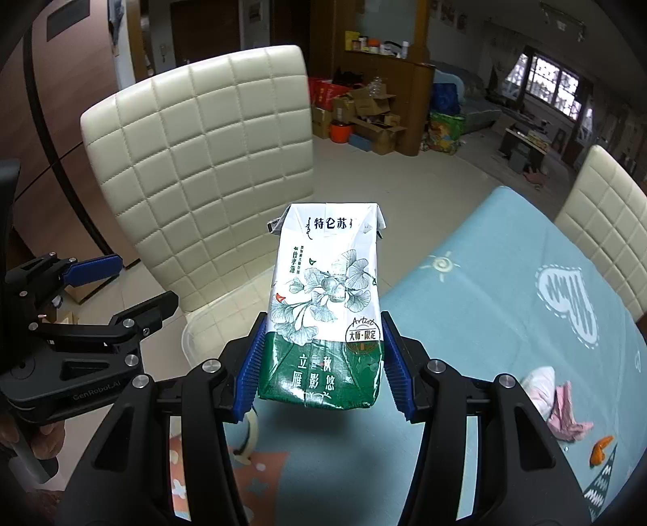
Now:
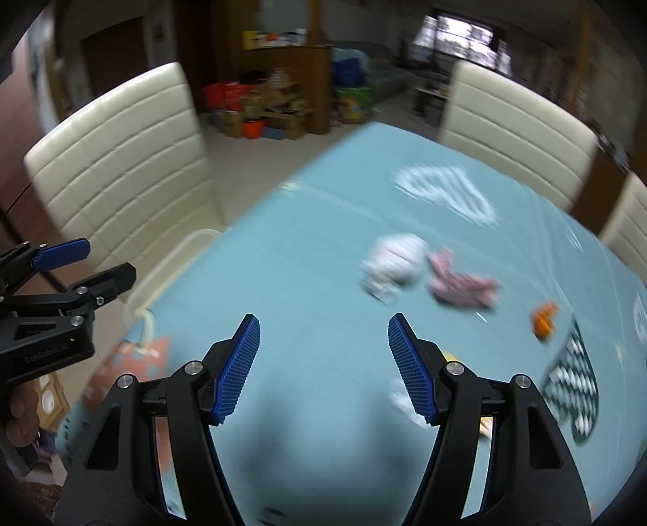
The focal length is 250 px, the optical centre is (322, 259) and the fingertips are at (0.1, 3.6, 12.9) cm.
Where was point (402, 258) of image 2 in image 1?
[544, 401]
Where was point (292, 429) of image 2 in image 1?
out of view
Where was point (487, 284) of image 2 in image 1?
[587, 429]
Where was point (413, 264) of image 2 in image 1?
[548, 405]
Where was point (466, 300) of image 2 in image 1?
[565, 435]
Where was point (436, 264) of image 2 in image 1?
[558, 401]
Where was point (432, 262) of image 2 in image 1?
[557, 399]
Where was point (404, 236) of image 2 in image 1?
[546, 370]
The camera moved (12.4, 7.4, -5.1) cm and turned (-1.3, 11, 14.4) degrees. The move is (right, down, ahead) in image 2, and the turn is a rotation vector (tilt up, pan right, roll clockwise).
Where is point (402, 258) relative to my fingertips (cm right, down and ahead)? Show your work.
In image 1: (544, 401)
Lens distortion: too large to triangulate
Depth ≈ 22.1 cm
Right of the camera ≈ 7.3 cm
Down from the camera ≈ -0.1 cm
Offset = (right, down, depth) - fingertips = (7.3, -0.1, 22.1) - (0.1, 3.6, 12.9) = (7.2, -3.7, 9.2) cm
Between the fingers? no
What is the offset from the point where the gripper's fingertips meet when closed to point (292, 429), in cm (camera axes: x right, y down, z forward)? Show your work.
In image 1: out of view, so can't triangulate
Depth ≈ 15.5 cm
Right of the camera ≈ -2.3 cm
Down from the camera ≈ 12.7 cm
Offset = (right, down, depth) - fingertips = (-2.3, 12.7, 15.5) - (0.1, 3.6, 12.9) = (-2.4, 9.1, 2.6) cm
Between the fingers? no
